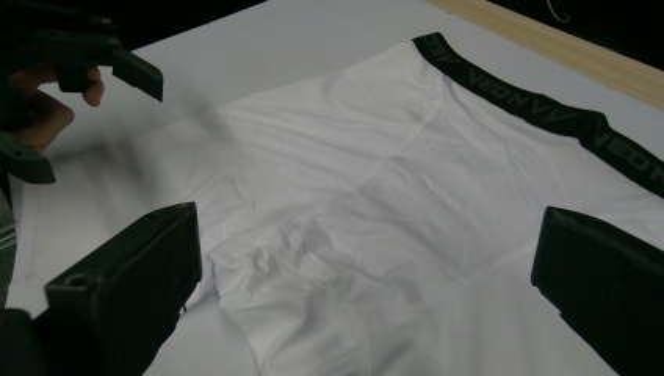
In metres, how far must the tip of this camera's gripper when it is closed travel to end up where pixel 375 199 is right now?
0.147

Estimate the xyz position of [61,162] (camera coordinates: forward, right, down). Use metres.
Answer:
(0.313, -0.250, -0.025)

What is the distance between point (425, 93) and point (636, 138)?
17.6 centimetres

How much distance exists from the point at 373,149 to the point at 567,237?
219 millimetres

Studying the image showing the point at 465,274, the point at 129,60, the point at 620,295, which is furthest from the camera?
the point at 129,60

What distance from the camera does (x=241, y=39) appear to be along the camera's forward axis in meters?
0.425

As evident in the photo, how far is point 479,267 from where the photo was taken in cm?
21.9

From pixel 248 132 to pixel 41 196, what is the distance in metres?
0.183

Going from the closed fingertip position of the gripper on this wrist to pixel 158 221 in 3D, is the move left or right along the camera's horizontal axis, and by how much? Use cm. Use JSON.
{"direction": "left", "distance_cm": 4.7}

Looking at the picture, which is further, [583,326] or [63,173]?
[63,173]

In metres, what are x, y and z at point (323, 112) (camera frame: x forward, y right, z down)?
(0.327, -0.007, -0.074)

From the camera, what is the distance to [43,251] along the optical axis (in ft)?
0.839

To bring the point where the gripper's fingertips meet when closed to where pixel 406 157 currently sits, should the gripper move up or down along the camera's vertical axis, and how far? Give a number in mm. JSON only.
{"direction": "up", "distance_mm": 34}

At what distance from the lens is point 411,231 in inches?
9.36

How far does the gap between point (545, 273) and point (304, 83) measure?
0.315 metres

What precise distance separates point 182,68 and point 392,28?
25.4cm

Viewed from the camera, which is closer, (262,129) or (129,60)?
(129,60)

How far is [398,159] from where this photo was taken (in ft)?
0.921

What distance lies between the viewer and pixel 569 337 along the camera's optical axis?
191 mm

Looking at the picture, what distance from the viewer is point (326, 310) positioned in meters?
0.203

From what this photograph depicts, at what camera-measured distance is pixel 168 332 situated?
7.3 centimetres

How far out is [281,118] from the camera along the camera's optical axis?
32.6 centimetres

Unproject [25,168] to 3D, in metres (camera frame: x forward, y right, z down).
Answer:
(0.178, -0.161, -0.011)

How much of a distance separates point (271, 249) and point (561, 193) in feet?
0.696

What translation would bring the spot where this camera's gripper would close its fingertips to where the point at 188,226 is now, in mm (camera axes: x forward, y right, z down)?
(-33, -42, 0)

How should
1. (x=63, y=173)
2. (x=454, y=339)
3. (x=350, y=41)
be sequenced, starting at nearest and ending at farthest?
(x=454, y=339), (x=63, y=173), (x=350, y=41)

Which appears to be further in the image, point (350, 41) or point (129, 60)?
point (350, 41)
